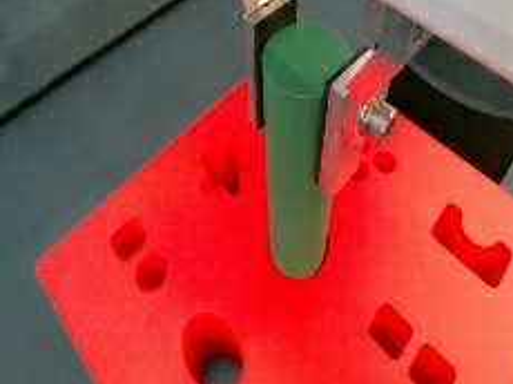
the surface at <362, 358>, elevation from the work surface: 0.050 m
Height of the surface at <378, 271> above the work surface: 0.049 m
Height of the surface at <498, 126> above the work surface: 0.057 m
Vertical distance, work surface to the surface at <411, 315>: 0.049 m
